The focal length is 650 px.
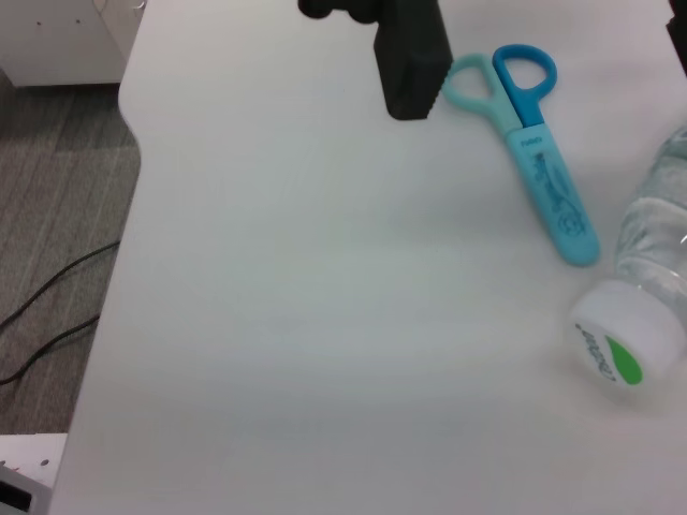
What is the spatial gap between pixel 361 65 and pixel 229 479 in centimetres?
20.7

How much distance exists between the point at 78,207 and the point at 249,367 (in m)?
1.34

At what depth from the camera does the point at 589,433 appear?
0.21 metres

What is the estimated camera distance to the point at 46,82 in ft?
5.23

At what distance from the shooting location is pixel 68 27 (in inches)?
56.31

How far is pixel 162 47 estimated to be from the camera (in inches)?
14.23

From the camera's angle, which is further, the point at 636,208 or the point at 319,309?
the point at 319,309

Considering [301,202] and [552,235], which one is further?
[301,202]

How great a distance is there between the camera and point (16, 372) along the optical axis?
125.7 cm

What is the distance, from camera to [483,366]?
231mm

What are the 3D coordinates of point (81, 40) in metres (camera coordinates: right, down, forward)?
(-0.599, -0.488, 1.459)

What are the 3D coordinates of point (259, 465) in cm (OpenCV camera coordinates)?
(-3.1, 7.1, 22.4)

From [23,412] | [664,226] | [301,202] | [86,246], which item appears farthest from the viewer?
[86,246]

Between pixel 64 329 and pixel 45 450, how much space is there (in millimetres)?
455

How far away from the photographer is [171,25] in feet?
1.22

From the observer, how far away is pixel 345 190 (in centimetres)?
28.5

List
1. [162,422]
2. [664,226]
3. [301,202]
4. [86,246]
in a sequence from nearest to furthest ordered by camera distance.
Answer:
[664,226], [162,422], [301,202], [86,246]

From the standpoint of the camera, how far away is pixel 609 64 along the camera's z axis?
300 mm

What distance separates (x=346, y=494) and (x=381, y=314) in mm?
67

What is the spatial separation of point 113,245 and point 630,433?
131.4 cm

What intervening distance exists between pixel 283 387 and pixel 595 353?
0.11 meters

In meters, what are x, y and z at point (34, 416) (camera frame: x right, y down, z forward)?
(-0.577, 0.288, 1.199)

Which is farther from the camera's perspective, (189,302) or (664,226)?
(189,302)
